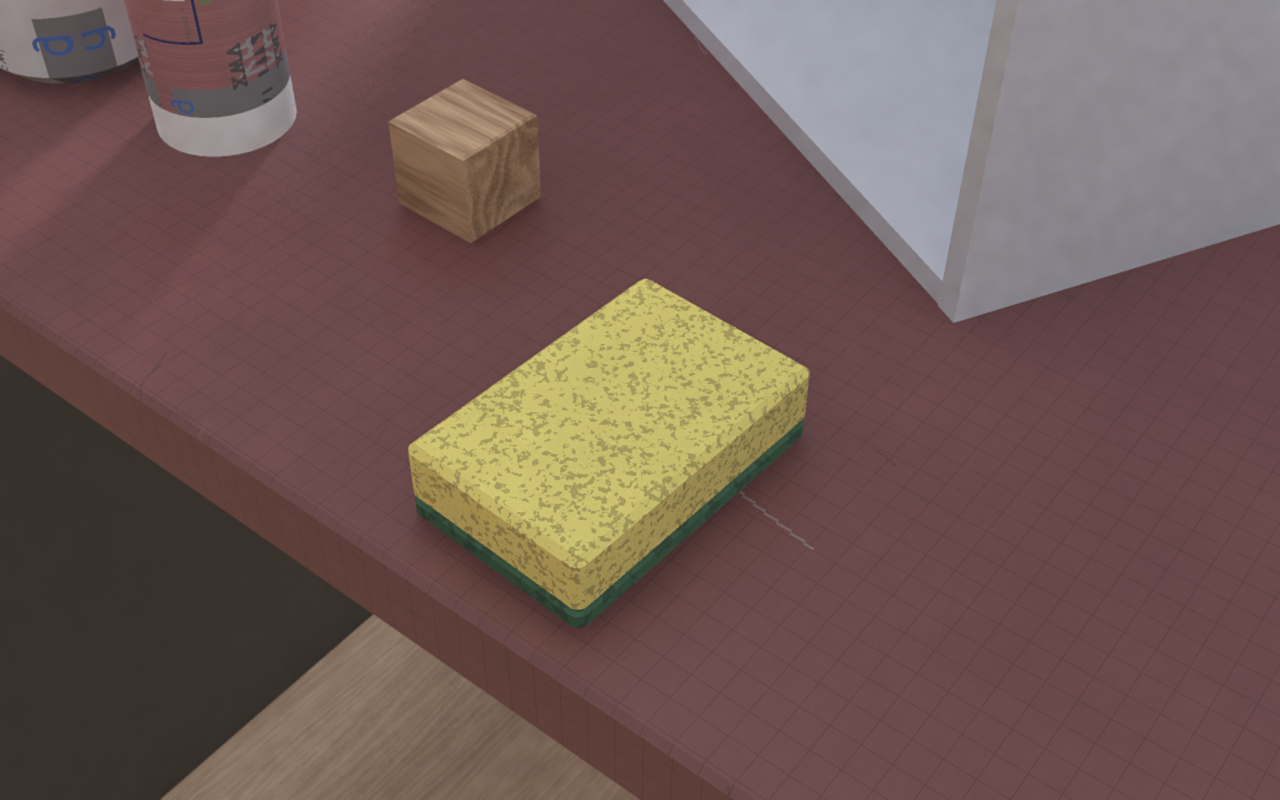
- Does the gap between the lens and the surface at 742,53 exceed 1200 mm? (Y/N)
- N
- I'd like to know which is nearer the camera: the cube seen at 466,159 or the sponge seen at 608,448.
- the sponge
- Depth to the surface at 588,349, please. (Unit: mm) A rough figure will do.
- 385 mm
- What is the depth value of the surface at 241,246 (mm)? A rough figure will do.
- 456 mm
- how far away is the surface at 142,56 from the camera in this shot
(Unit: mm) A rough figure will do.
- 474 mm
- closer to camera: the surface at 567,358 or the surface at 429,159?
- the surface at 567,358
